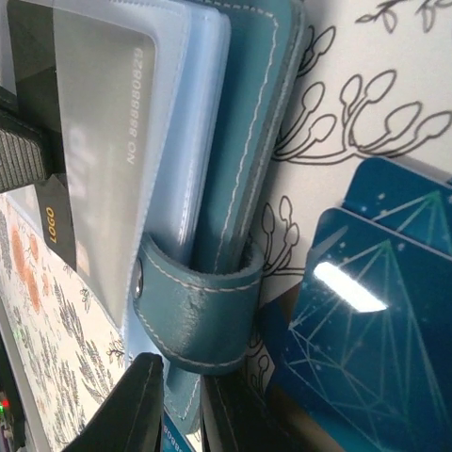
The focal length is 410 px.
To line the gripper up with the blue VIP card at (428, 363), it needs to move 0.031m to the right.
